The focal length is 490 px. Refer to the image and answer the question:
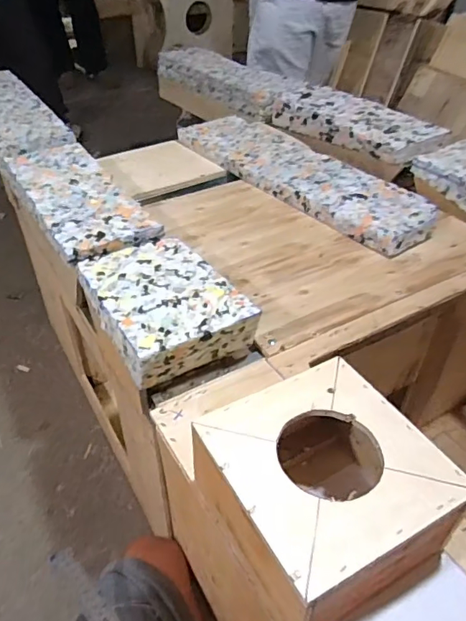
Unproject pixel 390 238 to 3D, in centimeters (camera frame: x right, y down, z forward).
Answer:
(25.4, -11.7, 80.7)

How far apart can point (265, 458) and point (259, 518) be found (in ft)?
0.174

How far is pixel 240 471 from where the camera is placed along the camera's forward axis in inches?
15.97

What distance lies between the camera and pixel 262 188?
999mm

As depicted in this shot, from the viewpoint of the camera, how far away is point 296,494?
1.279 ft

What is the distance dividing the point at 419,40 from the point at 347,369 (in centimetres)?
167.2

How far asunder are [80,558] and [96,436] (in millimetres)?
257

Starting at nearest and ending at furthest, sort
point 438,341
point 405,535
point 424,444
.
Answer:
point 405,535
point 424,444
point 438,341

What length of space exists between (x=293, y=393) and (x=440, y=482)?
0.141 m

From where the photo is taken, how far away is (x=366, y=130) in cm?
105.6

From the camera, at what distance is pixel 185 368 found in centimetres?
60.0

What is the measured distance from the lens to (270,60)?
1.481 meters

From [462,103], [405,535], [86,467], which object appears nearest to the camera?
[405,535]

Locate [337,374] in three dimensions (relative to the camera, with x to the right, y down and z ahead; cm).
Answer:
(10.3, 6.4, 48.9)

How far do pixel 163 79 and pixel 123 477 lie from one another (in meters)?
1.274

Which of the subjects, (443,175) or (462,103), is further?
(462,103)

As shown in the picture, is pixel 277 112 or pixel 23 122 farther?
pixel 277 112

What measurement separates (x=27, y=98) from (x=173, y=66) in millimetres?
514

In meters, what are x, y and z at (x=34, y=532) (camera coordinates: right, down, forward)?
(-0.365, 0.408, 0.879)

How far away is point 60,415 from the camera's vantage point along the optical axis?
109.6cm

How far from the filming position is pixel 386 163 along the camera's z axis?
102.3 cm

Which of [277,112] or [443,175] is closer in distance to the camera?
[443,175]

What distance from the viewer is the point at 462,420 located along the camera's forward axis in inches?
43.01
